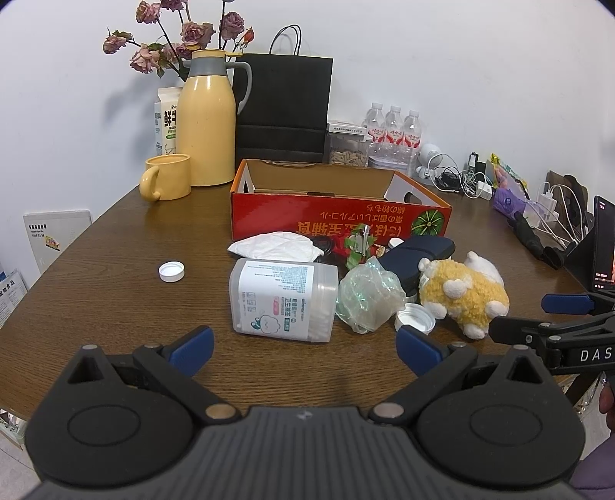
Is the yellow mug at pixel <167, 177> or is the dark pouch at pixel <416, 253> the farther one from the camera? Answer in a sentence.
When the yellow mug at pixel <167, 177> and the dark pouch at pixel <416, 253> are compared by camera distance, the farther is the yellow mug.
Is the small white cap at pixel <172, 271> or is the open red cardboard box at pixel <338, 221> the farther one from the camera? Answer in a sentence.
When the small white cap at pixel <172, 271> and the open red cardboard box at pixel <338, 221> are compared by camera distance, the farther is the open red cardboard box.
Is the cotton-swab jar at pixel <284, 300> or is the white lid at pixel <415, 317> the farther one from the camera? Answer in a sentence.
When the cotton-swab jar at pixel <284, 300> and the white lid at pixel <415, 317> are compared by camera distance, the farther is the white lid.
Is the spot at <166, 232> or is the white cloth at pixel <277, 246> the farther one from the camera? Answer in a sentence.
When the spot at <166, 232> and the white cloth at pixel <277, 246> are compared by camera distance, the farther is the spot at <166, 232>.
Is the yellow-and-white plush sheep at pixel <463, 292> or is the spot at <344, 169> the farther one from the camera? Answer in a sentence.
When the yellow-and-white plush sheep at pixel <463, 292> and the spot at <344, 169> are compared by camera distance, the farther is the spot at <344, 169>.
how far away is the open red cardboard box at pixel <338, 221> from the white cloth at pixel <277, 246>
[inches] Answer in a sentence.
The distance of the white cloth at pixel <277, 246> from the open red cardboard box at pixel <338, 221> is about 3.9 inches.
